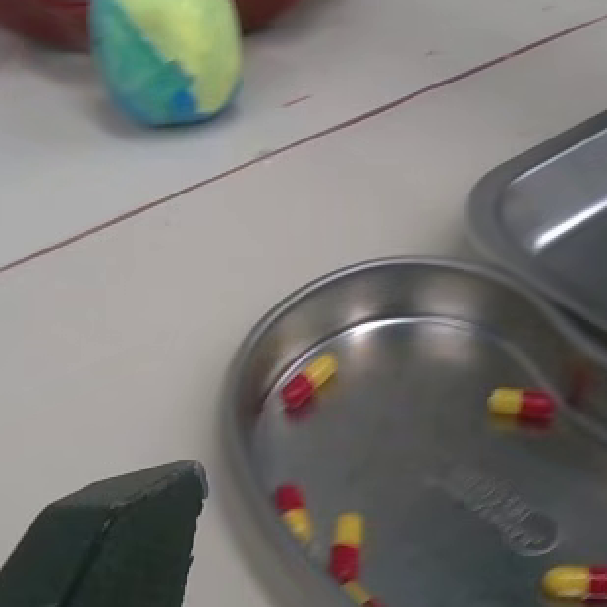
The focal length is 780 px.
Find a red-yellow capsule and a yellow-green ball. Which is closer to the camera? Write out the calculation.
Red-yellow capsule: pixel (568, 582), depth ≈ 19.6 cm
Yellow-green ball: pixel (162, 16), depth ≈ 31.7 cm
Depths: 19.6 < 31.7
Closer to the camera: red-yellow capsule
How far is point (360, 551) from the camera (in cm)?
20.7
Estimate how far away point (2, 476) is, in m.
0.220
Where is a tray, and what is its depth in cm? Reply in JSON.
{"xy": [472, 501], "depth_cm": 21.8}
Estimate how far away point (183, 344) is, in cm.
25.7
